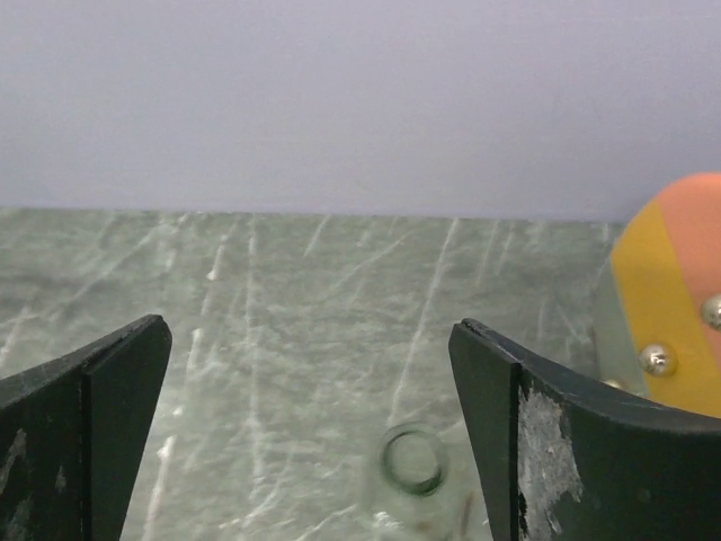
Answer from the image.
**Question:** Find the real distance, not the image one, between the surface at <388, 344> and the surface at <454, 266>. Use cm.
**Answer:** They're about 11.6 centimetres apart.

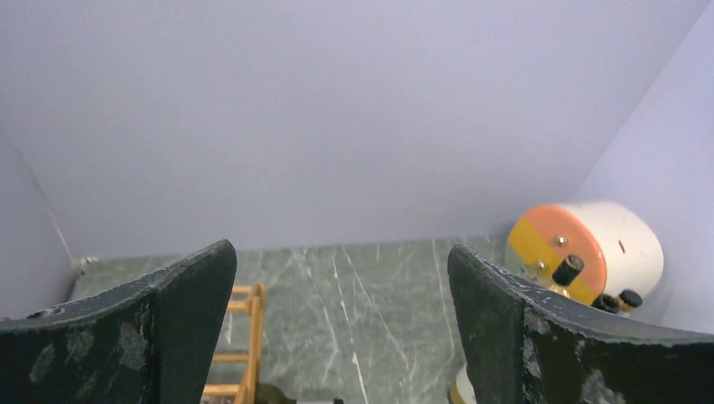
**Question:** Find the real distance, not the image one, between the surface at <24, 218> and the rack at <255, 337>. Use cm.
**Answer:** They're about 46.5 centimetres apart.

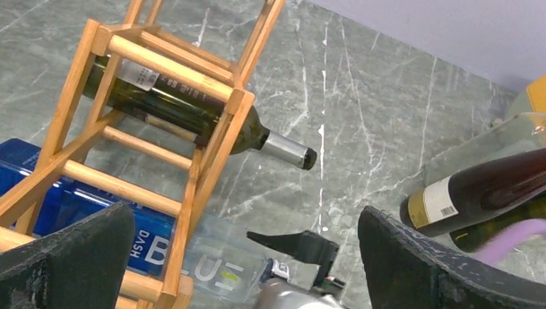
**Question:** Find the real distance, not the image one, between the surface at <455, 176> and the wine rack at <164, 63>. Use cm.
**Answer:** They're about 43.0 centimetres apart.

